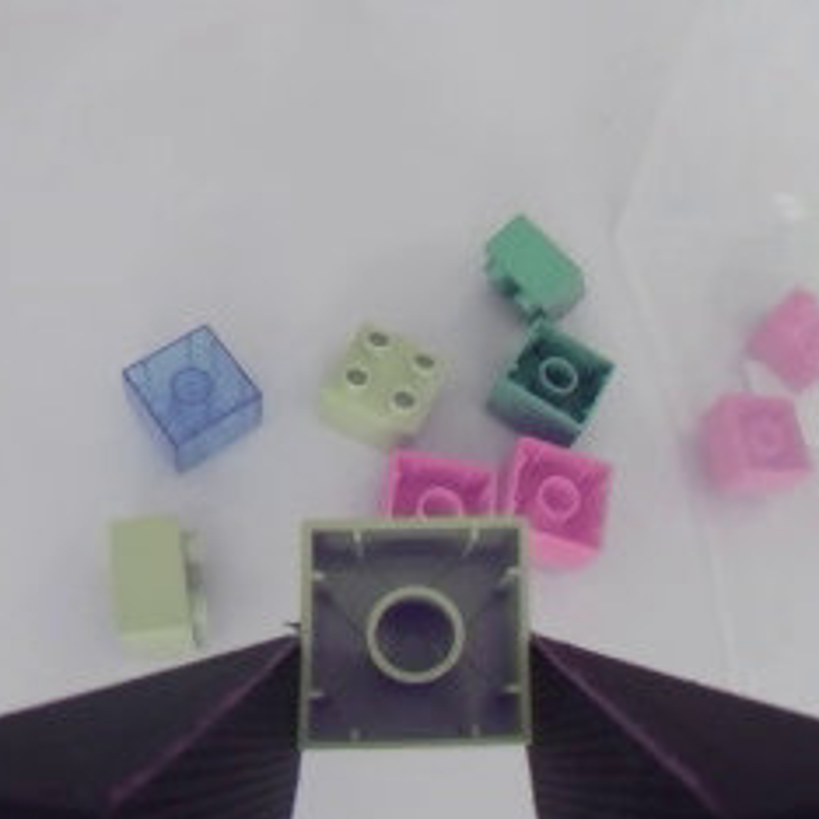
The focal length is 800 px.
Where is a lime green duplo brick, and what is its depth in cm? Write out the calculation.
Pixel: (376, 397)
Endpoints: (358, 435), (406, 338)
Size in pixels = √((406 - 358)² + (435 - 338)²) = 108 px
Physical size ≈ 3.5 cm
Depth = focal length × physical size / size in pixels = 800 × 3.5 / 108 = 25.9 cm
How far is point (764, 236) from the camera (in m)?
0.214
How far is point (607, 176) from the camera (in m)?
0.345
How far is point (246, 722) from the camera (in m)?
0.072
